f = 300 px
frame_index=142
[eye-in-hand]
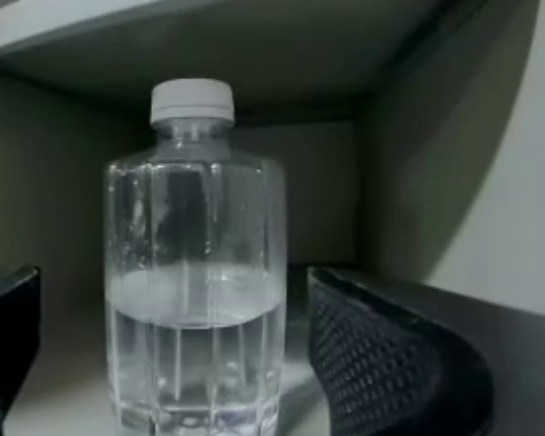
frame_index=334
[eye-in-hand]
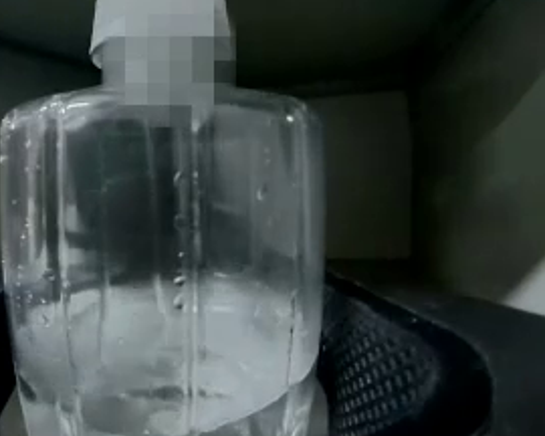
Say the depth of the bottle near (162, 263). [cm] 6.8 cm.
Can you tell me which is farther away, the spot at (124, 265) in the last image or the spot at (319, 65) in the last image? The spot at (319, 65) in the last image.
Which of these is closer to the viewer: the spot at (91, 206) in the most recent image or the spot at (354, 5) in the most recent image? The spot at (91, 206) in the most recent image.
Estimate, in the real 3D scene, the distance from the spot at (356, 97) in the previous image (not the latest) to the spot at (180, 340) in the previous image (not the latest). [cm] 28.6 cm.
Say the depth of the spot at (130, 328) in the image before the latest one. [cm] 11.2 cm.
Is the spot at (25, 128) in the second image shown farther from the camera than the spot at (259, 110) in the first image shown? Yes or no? No.
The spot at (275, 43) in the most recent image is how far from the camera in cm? 19.9 cm.
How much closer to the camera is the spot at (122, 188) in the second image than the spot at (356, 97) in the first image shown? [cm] 25.0 cm.
